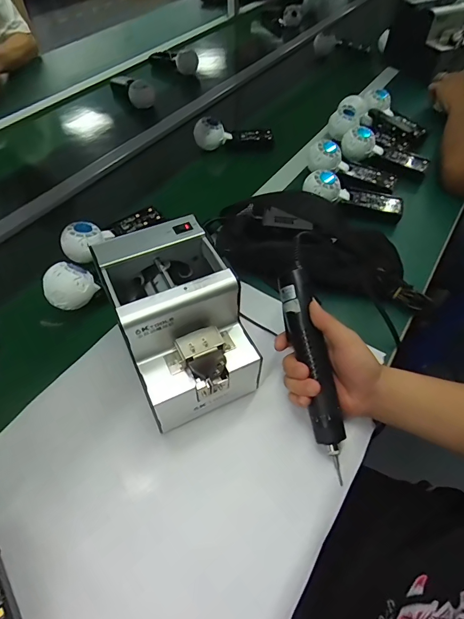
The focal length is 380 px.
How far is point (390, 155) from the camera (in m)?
0.734
